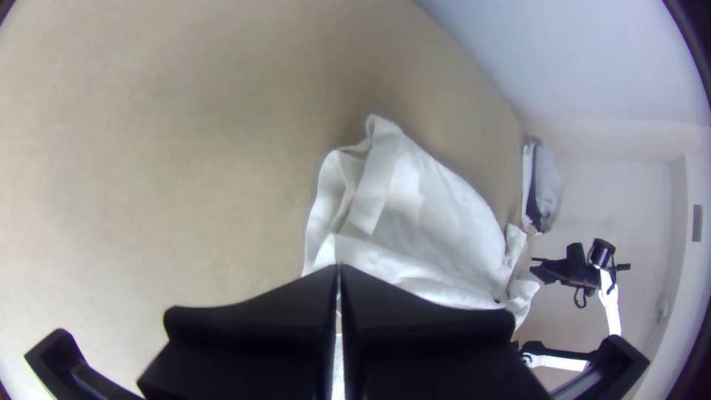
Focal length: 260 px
estimated depth of the surface at (133, 201)	9.3 centimetres
the surface at (462, 149) camera depth	28.4 centimetres
Euclidean the surface at (378, 70)–the surface at (133, 201)	19.6 centimetres
